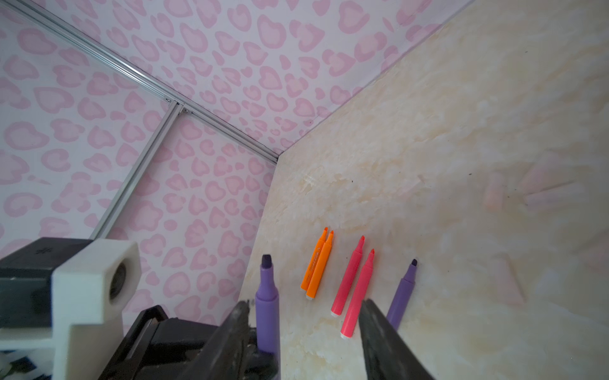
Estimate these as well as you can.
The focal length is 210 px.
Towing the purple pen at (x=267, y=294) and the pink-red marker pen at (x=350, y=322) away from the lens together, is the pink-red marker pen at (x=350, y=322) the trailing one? no
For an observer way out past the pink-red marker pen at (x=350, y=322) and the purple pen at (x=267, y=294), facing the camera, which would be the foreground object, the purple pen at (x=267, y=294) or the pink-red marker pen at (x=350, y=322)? the pink-red marker pen
